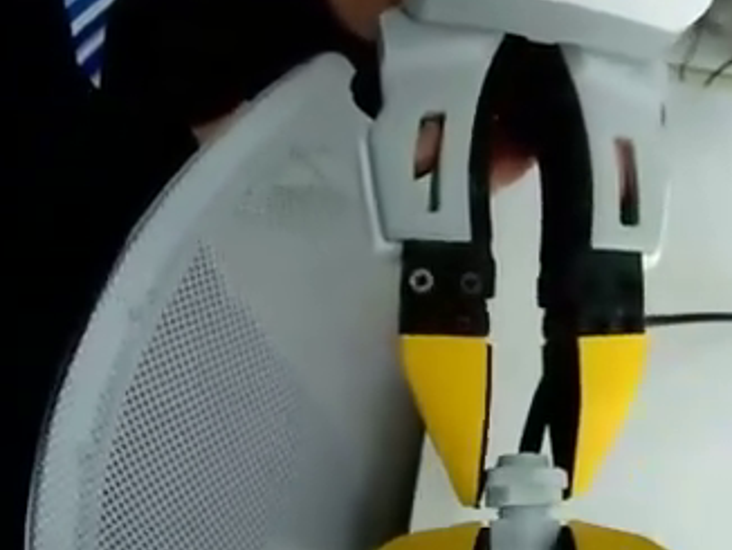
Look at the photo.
- Tell me: the spot at x=149, y=275 or the gland @ x=526, y=510, which is nearer the camera? Tell me briefly.
- Closer: the gland @ x=526, y=510
- Which is nearer in depth, the spot at x=551, y=48 or the spot at x=176, y=378? Tell me briefly.
- It's the spot at x=551, y=48.
- Estimate the distance from the camera to the spot at x=111, y=393. Roughly is fine. Tell me briefly.
- 20 cm.
- is the spot at x=699, y=490 further away than 10 cm from cam
(Y/N)
- Y
